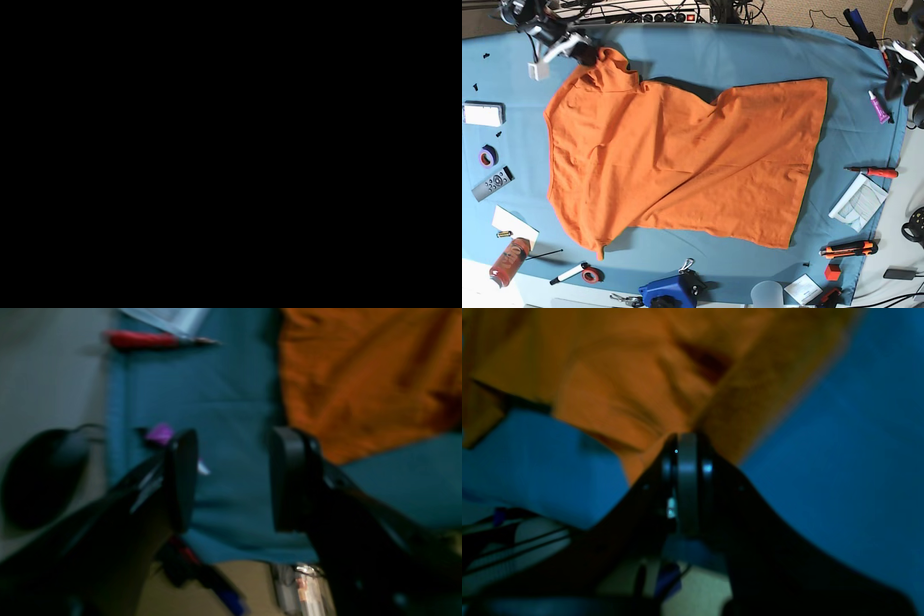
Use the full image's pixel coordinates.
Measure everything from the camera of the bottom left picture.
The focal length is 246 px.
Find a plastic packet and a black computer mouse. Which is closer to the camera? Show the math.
Plastic packet: pixel (169, 312), depth ≈ 31.6 cm
Black computer mouse: pixel (45, 474), depth ≈ 25.5 cm
Comparison: 25.5 < 31.6
Answer: black computer mouse
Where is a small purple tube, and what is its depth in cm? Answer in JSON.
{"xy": [160, 434], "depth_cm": 27.9}
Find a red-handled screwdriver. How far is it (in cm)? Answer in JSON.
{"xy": [151, 339], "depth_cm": 30.0}
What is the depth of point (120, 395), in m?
0.293
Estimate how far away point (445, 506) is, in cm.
29.0
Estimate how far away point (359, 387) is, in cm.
31.1
